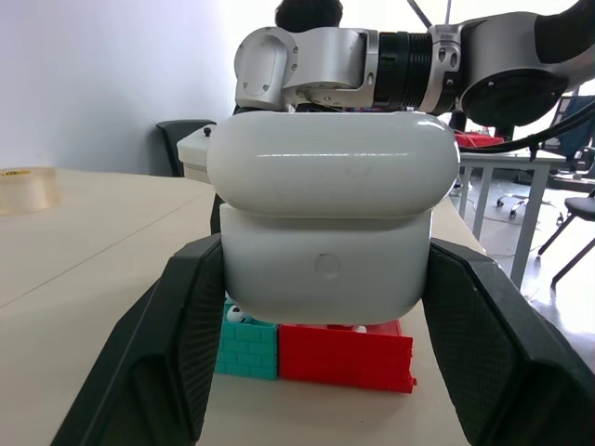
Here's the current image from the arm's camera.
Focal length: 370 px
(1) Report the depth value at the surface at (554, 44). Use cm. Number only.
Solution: 23.4
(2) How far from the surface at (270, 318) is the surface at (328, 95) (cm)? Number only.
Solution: 22.2
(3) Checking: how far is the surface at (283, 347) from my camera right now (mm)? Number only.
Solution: 221
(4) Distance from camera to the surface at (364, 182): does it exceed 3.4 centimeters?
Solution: yes
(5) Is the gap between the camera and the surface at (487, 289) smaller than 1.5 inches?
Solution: no
